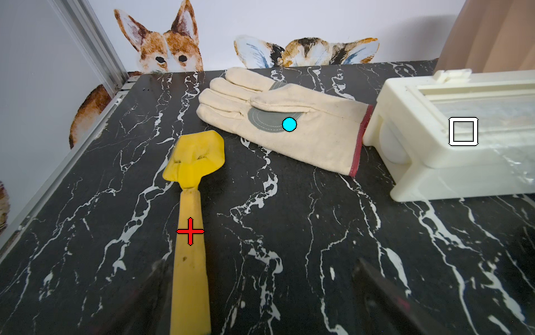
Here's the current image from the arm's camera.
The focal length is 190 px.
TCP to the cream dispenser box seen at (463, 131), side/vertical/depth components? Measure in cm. right by 14.4 centimeters, up by 4.8 centimeters, forward by 6.7 centimeters
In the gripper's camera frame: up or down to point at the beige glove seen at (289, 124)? up
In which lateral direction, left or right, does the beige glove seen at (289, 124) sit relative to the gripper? right
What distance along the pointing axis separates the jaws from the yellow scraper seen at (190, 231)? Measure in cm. 4.6 centimeters
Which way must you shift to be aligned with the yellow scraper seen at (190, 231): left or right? left
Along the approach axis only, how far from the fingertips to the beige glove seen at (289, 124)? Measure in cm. 18.6 centimeters
